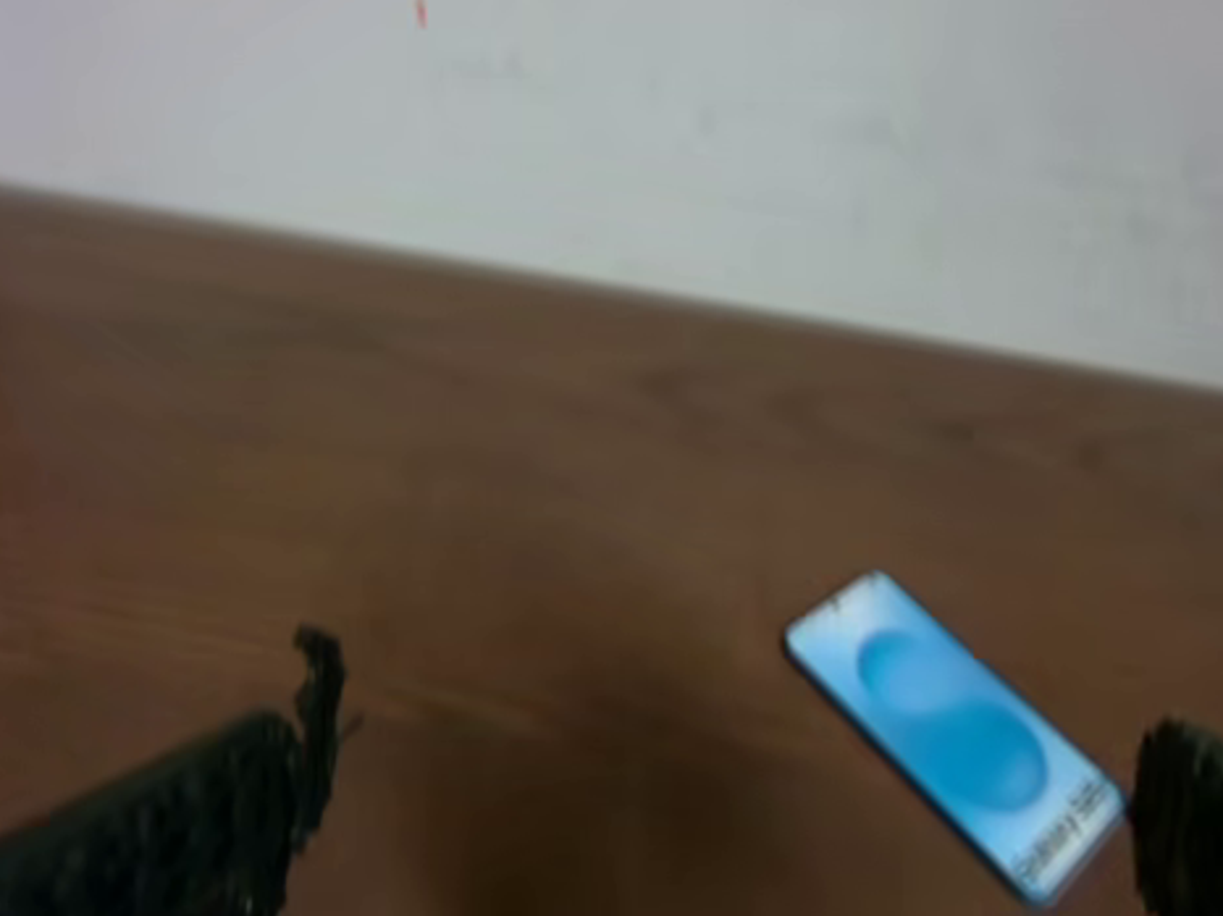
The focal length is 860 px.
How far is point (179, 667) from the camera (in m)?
0.36
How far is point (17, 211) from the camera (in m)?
0.57
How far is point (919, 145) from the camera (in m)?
0.54
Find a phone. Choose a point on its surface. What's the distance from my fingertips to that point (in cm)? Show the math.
Where the fingertips would meet: pixel (719, 762), depth ≈ 9.5 cm
Phone: pixel (1027, 799), depth ≈ 36.9 cm
Ahead = object depth - fingertip depth = 36.9 - 9.5 = 27.4 cm
Right of the fingertips ≈ 13.1 cm
Down from the fingertips ≈ 11.4 cm
Distance = √(ahead² + right² + down²) = √(27.4² + 13.1² + 11.4²) = 32.4 cm
